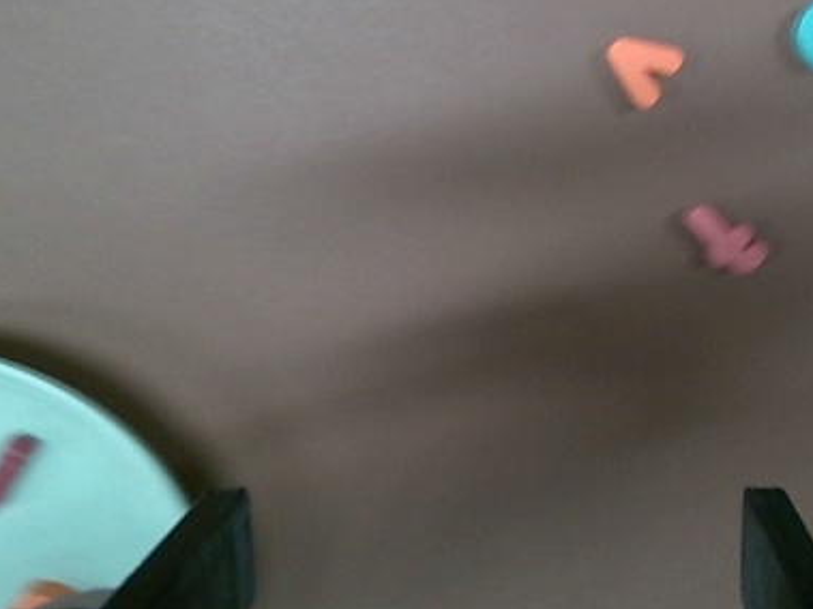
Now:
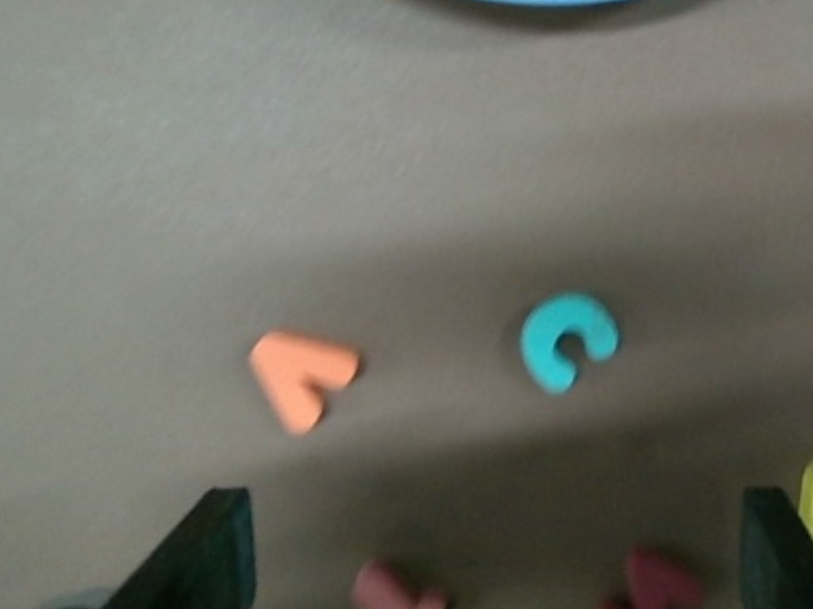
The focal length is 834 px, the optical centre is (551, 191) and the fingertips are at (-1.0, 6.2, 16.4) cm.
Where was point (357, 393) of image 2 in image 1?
[683, 77]
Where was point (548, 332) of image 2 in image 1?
out of view
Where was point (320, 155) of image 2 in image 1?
out of view
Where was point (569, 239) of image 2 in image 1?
out of view
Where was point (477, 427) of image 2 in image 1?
[766, 101]
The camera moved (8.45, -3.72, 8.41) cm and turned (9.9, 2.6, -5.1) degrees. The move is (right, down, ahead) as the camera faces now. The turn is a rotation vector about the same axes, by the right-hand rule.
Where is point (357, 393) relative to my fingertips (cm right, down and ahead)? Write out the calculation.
In image 1: (683, 77)
Lens distortion: small
Corrected for the turn = (683, 77) rotated by (-9.9, -2.6, 5.1) degrees = (647, 232)
Parallax in x = 647 - 357 = 290 px
Pixels from centre = 647 - 551 = 96 px
Depth = (focal length * move right - pixels from centre * move ahead) / parallax = (834 * 8.45 - 96 * 8.41) / 290 = (7047.3 - 807.36) / 290 = 6239.94 / 290 = 21.5 cm
Right of the camera = (x - centre x) * depth / focal length = (357 - 551) * 21.5 / 834 = -5.0 cm
Down from the camera = (y - centre y) * depth / focal length = (393 - 191) * 21.5 / 834 = 5.2 cm
Offset = (right, down, depth) - fingertips = (-5.0, 5.2, 21.5) - (-1.0, 6.2, 16.4) = (-4.0, -1.0, 5.1) cm
Would closing now pinch that exact spot? no
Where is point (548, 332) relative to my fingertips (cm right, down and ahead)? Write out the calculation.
In image 1: out of view, so can't triangulate
Depth ~ 21.9 cm
Right of the camera = (x - centre x) * depth / focal length = (548 - 551) * 21.9 / 834 = -0.1 cm
Down from the camera = (y - centre y) * depth / focal length = (332 - 191) * 21.9 / 834 = 3.7 cm
Offset = (right, down, depth) - fingertips = (-0.1, 3.7, 21.9) - (-1.0, 6.2, 16.4) = (0.9, -2.5, 5.5) cm
Would closing now pinch that exact spot? no
